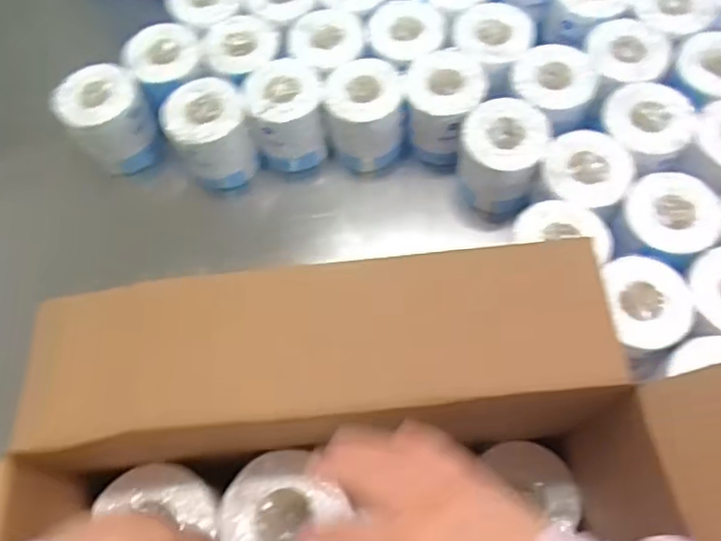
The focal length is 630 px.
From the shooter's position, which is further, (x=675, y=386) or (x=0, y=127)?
(x=0, y=127)

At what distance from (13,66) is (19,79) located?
0.023 meters

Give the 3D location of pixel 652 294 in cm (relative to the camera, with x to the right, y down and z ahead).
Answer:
(29.9, 2.4, 64.1)

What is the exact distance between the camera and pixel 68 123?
78.2 cm

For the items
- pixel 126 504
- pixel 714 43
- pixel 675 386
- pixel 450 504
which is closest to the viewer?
pixel 450 504

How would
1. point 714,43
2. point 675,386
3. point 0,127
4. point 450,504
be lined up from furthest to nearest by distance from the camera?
point 0,127
point 714,43
point 675,386
point 450,504

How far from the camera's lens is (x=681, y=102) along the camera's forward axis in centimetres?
71.8

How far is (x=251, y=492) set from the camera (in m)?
0.477

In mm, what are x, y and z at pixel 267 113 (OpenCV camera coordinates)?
(-112, -190, 759)

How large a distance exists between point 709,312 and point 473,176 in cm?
29.6

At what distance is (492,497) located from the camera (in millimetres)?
308

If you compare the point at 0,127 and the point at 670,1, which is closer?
the point at 670,1

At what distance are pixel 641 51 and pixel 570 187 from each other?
21.7 centimetres

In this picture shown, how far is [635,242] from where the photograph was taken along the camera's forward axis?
2.231 feet

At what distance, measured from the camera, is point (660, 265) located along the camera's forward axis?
2.134 ft

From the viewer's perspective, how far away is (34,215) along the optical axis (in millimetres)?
1055

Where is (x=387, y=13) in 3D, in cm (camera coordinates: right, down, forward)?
(3.6, -33.4, 81.6)

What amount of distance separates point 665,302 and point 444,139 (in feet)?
1.090

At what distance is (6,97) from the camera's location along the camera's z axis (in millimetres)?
1032

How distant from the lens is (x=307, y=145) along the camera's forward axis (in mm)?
825

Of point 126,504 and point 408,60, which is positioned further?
point 408,60

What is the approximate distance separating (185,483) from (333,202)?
501mm

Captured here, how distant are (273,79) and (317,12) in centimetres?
12.5
